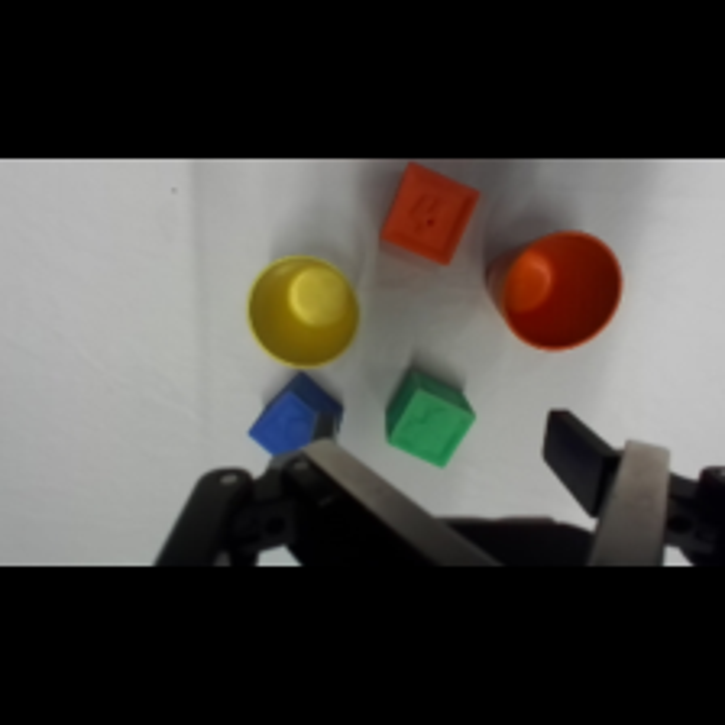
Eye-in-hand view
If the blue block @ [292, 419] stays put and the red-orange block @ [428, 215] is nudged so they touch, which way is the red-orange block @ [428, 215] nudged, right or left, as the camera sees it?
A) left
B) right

A

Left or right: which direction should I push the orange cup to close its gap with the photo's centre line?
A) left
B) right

A

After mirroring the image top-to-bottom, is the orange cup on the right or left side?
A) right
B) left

A

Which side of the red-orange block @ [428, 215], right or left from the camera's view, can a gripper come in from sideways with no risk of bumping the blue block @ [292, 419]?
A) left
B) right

B

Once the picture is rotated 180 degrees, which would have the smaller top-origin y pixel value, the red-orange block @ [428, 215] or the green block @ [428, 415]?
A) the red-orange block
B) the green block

B

